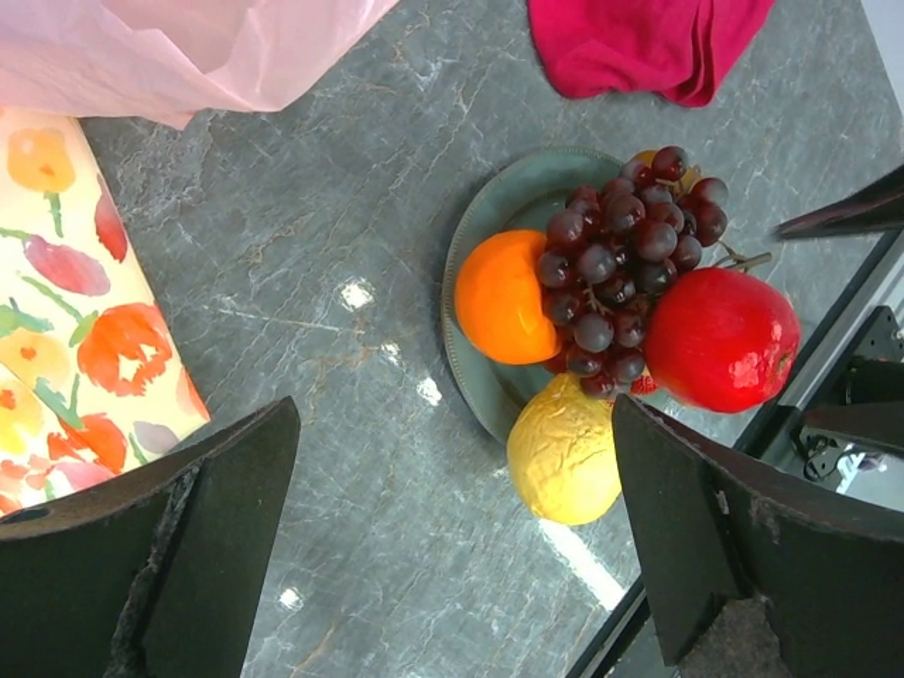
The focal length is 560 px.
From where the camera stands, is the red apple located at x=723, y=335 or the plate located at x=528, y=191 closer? It's the red apple.
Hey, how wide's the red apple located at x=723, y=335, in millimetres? 73mm
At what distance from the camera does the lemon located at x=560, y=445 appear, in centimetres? Estimated at 31.2cm.
